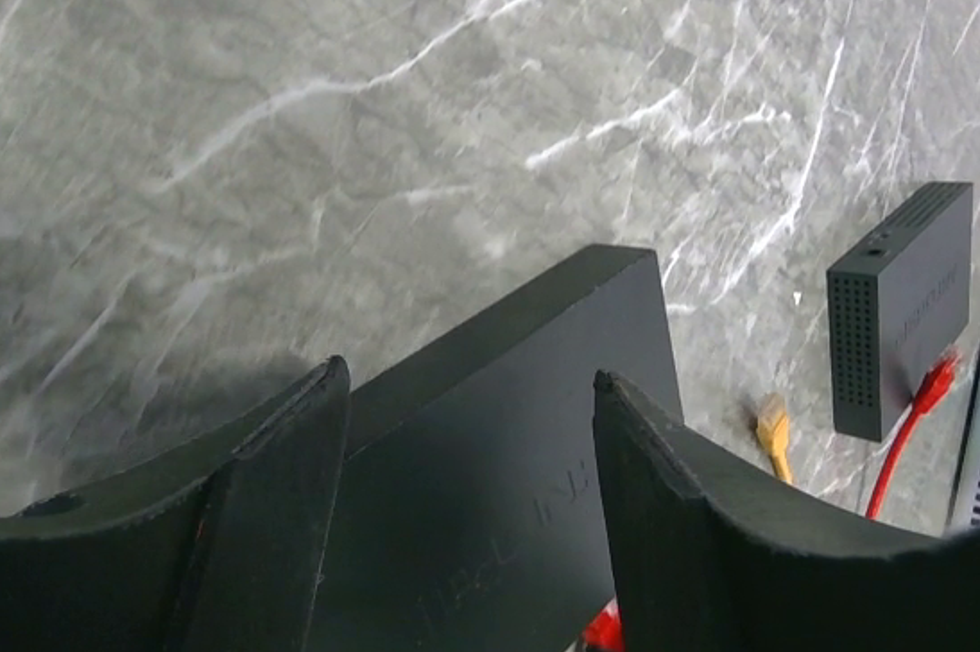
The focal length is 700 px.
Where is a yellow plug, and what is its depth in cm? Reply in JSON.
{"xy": [773, 428], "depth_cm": 31.7}
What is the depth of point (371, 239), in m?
0.174
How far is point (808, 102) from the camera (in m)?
0.325
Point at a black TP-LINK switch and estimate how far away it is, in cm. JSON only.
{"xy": [900, 285], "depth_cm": 36.7}
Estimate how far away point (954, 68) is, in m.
0.464
